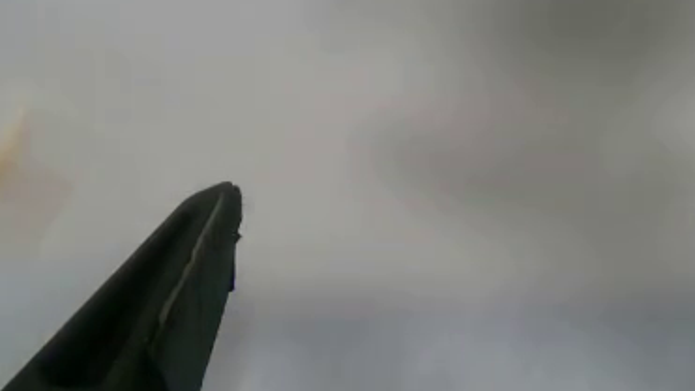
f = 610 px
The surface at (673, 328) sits 23.5 in from the camera.
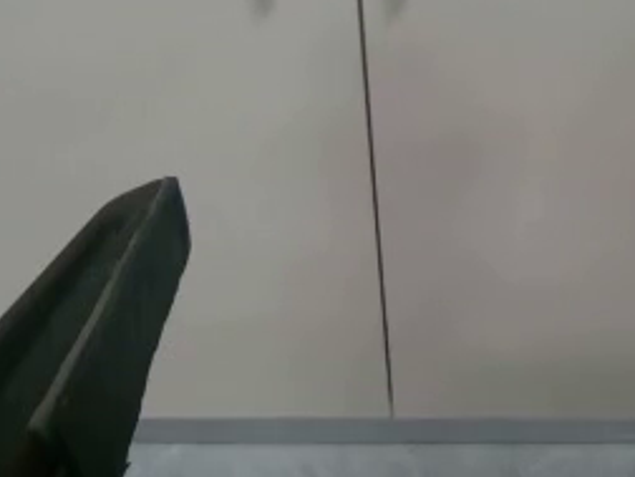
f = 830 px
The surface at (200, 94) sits 21.7 in from the camera.
